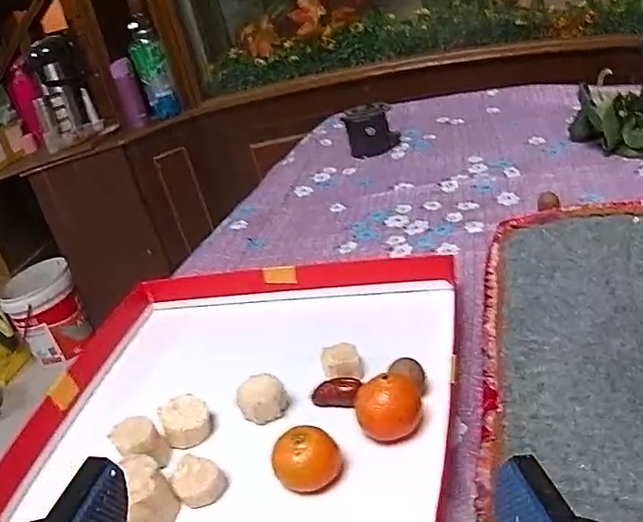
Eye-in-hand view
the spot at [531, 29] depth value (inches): 56
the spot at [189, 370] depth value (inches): 15
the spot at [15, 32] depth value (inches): 75
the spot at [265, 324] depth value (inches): 17
